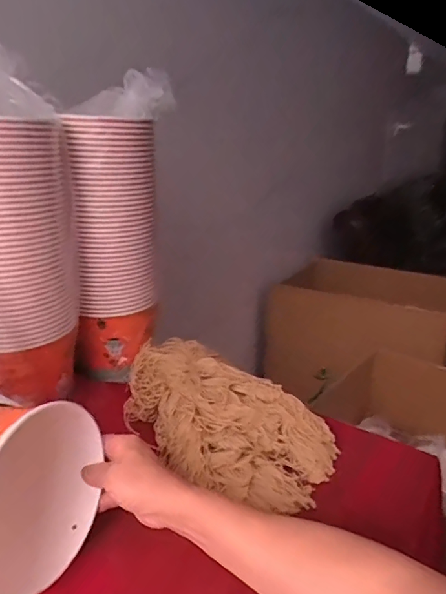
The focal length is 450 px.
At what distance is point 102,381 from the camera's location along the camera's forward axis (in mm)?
801

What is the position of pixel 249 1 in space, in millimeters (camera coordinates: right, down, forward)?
(32, -360, 551)

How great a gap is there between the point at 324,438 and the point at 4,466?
0.394 metres

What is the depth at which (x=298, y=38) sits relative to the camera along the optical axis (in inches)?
19.86

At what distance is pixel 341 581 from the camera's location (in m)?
0.356

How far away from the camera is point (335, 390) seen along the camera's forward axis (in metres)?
1.284

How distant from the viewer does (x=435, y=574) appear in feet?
1.135

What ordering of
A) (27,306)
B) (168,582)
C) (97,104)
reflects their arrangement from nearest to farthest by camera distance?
(168,582) < (27,306) < (97,104)

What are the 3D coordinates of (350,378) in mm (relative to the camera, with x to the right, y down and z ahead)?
(351, 226, 1251)

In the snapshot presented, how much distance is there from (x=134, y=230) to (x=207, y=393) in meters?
0.275

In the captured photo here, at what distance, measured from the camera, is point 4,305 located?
0.597 metres

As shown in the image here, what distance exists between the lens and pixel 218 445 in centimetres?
56.4

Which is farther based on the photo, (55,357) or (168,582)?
(55,357)

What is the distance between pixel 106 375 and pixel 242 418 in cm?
29.6

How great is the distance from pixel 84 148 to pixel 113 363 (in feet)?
1.159

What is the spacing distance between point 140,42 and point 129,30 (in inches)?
1.08

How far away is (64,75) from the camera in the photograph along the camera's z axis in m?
0.901

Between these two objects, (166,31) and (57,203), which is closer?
(57,203)

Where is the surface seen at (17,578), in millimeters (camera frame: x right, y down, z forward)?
(-202, 276, 444)

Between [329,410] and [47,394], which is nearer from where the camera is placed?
[47,394]

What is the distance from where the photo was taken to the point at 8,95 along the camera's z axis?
0.610 m

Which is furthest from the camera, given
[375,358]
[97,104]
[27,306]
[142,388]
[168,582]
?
[375,358]

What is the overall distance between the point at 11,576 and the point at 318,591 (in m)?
0.299
